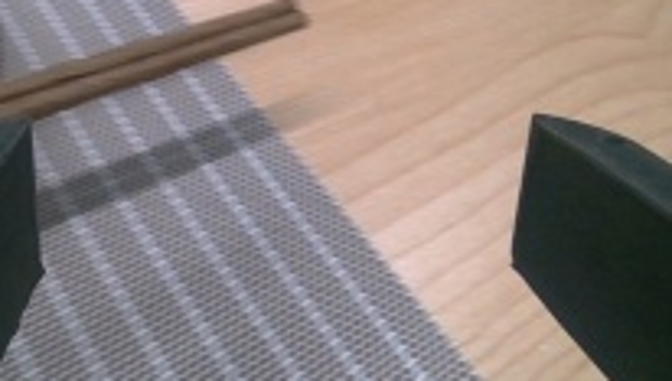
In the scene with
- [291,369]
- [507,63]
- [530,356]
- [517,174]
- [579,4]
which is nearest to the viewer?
[291,369]

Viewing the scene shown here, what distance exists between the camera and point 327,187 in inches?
7.85

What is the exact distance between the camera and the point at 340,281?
184 millimetres

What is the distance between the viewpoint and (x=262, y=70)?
21.7 cm

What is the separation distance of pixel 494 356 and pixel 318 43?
0.107 m

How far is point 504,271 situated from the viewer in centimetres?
20.0

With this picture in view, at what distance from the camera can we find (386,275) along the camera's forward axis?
18.9 cm

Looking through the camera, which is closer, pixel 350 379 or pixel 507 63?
pixel 350 379

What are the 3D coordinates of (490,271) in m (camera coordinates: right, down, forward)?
(0.039, 0.021, 0.199)

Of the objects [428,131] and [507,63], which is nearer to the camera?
[428,131]

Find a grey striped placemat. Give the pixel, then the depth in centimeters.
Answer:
(213, 301), 17.2 centimeters

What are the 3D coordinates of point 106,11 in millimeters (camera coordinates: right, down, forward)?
(-73, -57, 213)

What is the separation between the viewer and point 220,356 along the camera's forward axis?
0.165m

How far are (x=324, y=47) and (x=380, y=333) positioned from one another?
96 mm

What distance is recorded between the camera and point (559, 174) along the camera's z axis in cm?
10.0

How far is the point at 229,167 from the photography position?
193mm

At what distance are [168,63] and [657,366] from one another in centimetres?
13.1

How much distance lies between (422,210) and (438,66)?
5.7cm
